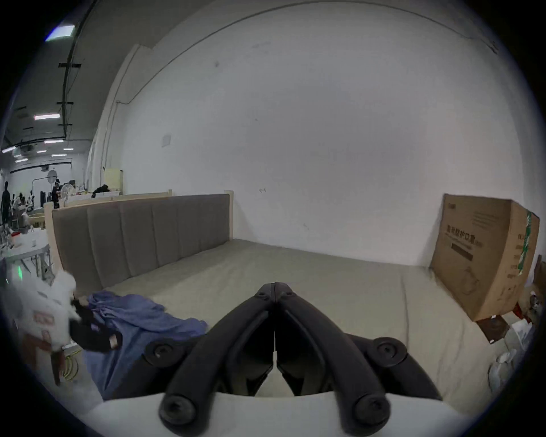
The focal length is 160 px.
Q1. Give me the range from the camera to pixel x=336, y=280.
A1. The camera is 68.1cm from pixel x=336, y=280.

Q2. So how far away from us is pixel x=217, y=198 in this picture?
A2. 106.9cm, roughly.

Q3. farther from camera: pixel x=332, y=232 than pixel x=179, y=139?
A3. nope

Q4. How far is pixel x=338, y=178 from me, looking through this camera?
A4. I'd estimate 91.8cm.

Q5. Using depth, how far is pixel x=273, y=224 from pixel x=217, y=198?
A5. approx 43.5cm

Q6. I'd like the distance from the camera to pixel x=281, y=87.
A6. 95.5cm from the camera.

